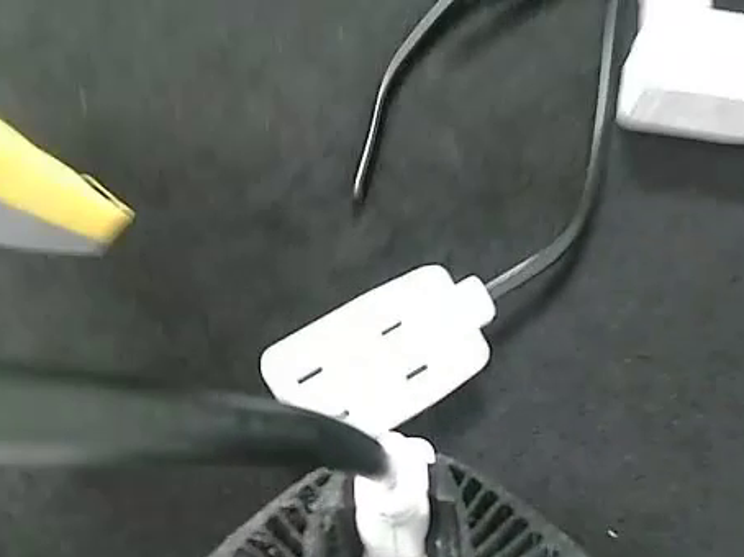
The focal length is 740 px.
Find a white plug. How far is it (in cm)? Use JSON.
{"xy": [390, 503], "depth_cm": 11.9}
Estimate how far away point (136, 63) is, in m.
0.21
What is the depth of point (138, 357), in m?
0.19
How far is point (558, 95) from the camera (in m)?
0.22
